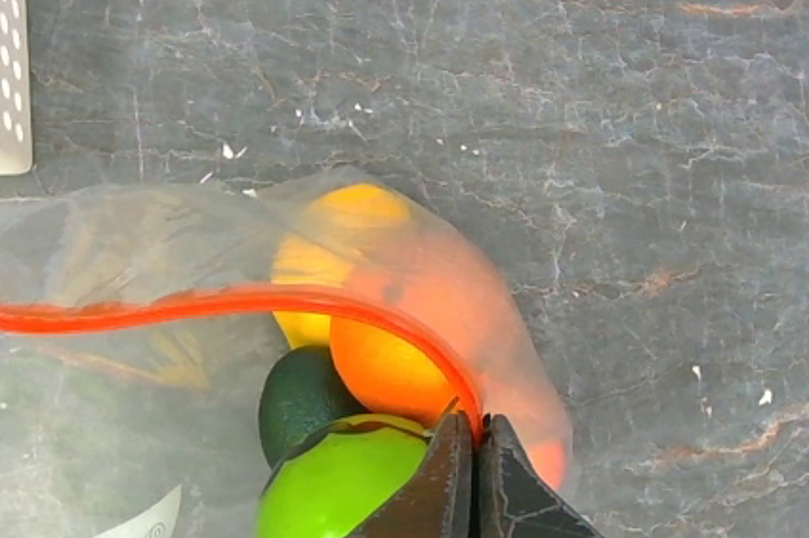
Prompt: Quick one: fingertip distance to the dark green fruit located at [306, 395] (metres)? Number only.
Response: 0.183

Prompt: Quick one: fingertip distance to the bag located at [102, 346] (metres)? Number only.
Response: 0.287

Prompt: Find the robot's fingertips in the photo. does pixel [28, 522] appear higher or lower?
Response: lower

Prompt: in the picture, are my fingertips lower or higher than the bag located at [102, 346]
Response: lower

